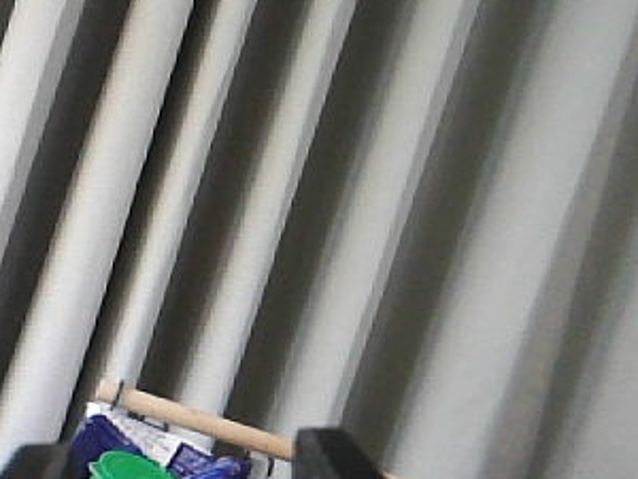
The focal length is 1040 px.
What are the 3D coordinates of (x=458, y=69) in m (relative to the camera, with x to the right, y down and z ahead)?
(0.108, -0.133, 0.838)

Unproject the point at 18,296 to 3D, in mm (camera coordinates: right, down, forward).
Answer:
(-238, 46, 807)

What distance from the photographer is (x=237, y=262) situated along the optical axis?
2.639 feet

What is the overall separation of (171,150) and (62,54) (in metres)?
0.11

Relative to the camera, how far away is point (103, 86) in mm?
809

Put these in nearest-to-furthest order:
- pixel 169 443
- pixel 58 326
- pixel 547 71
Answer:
1. pixel 169 443
2. pixel 58 326
3. pixel 547 71

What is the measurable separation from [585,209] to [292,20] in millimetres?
274

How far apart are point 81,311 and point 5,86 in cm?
18.4

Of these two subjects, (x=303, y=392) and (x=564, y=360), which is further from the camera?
(x=564, y=360)

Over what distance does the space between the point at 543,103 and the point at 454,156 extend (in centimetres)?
7.8

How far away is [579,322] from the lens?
88.4 cm

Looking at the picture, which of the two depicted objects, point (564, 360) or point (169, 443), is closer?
point (169, 443)

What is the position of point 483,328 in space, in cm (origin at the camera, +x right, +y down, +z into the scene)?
(12.7, 7.0, 83.5)

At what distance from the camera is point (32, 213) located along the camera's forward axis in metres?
0.80

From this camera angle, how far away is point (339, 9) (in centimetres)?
80.0

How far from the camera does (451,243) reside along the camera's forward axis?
2.780 ft

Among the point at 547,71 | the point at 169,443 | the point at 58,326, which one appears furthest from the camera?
the point at 547,71

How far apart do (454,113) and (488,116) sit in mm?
27

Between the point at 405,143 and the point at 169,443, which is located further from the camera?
the point at 405,143

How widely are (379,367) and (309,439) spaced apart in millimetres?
745

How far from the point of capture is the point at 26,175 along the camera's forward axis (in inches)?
30.88

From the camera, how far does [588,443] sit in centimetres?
87.5

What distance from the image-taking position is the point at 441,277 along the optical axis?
84.8cm
